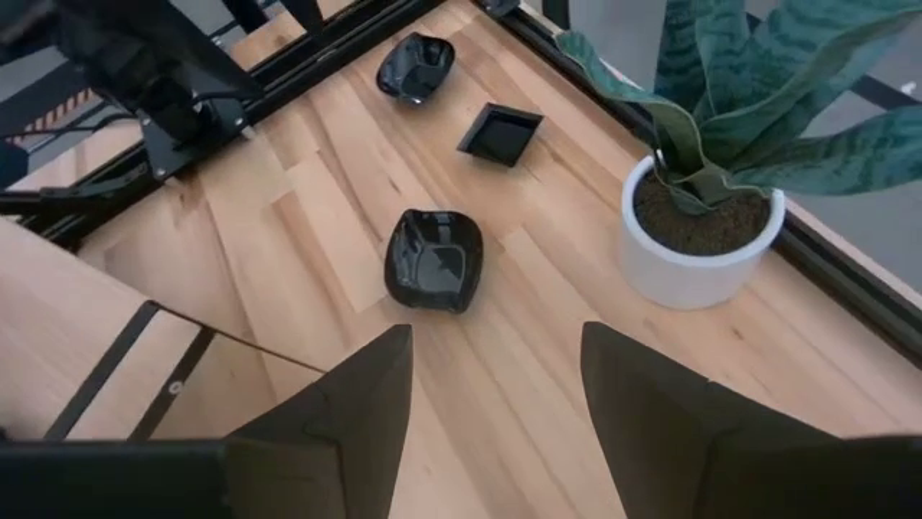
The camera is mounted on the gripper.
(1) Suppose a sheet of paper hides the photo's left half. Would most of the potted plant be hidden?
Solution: no
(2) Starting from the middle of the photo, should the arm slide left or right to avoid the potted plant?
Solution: left
